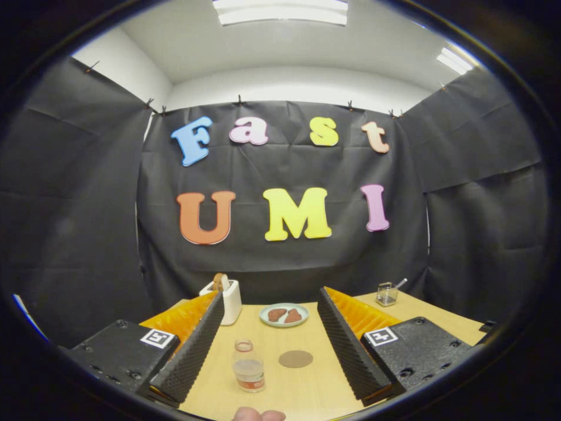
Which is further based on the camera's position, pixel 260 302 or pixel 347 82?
pixel 347 82

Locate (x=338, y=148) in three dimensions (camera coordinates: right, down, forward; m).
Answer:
(0.368, -0.453, 1.122)

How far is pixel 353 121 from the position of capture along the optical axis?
119.2 centimetres

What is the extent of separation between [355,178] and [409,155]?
0.587 m

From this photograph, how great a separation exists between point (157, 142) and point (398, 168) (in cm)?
164.2

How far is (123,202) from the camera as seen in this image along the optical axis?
79.2 centimetres

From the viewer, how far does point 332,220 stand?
1005mm

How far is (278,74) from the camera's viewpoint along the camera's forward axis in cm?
130.1

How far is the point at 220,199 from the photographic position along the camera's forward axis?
98.5 centimetres

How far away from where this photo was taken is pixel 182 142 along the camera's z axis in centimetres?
105.0

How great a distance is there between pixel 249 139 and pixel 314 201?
579 mm

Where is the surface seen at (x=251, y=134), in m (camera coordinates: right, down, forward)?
(-0.173, -0.543, 1.100)

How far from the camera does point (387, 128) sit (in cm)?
119.8

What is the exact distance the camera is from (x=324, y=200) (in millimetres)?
1025

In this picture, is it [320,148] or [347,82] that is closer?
[320,148]

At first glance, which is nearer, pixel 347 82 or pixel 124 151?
pixel 124 151

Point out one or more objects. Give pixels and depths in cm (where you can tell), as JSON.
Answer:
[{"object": "small clear bottle", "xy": [248, 368]}, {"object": "plate", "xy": [284, 315], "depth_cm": 62.9}, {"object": "clear glass cup", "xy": [386, 293]}, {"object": "round brown coaster", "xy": [296, 358], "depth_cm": 36.9}, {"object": "wooden table", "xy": [298, 392]}, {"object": "white toaster", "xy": [228, 298]}]

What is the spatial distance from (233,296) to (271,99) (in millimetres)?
1487
